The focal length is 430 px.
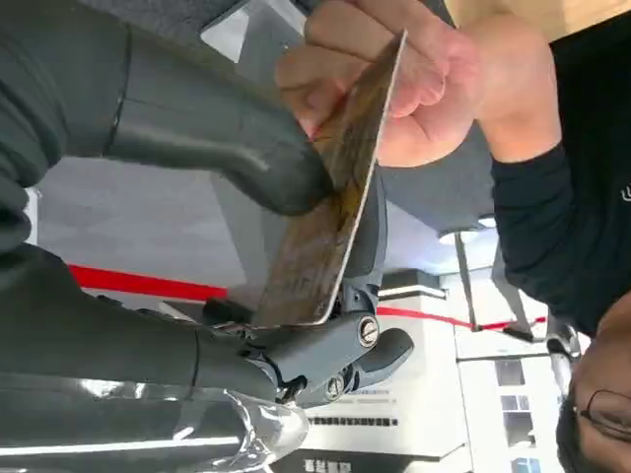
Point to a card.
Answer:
(329, 207)

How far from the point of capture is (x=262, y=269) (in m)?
1.133

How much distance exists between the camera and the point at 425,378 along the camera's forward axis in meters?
5.301

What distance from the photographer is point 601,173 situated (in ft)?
2.078

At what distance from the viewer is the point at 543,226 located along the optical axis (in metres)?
0.605

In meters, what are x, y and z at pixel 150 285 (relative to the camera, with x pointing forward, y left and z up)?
(1.225, 0.472, -0.140)

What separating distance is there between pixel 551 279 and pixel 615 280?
0.269ft

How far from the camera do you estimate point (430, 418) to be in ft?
16.976

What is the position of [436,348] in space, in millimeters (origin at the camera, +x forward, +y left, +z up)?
(5385, -1538, -1425)

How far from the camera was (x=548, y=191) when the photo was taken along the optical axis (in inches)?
22.88

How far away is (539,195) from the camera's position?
583mm

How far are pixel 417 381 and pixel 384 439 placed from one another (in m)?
0.924

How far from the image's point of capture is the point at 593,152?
65.2 centimetres
